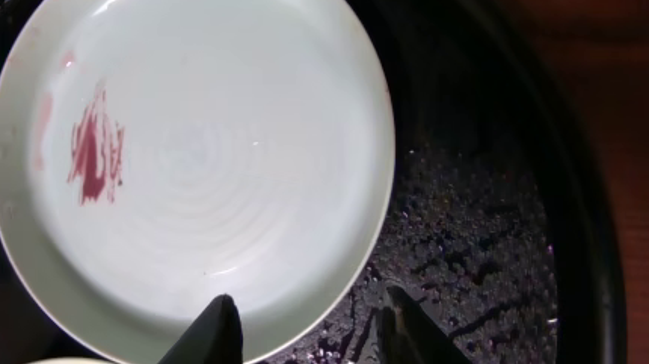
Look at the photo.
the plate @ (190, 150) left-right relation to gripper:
left
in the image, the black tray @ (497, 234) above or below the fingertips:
above
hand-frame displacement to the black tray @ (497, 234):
right: 7.7 cm; down: 3.6 cm; forward: 8.6 cm
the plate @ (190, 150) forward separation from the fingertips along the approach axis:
12.7 cm
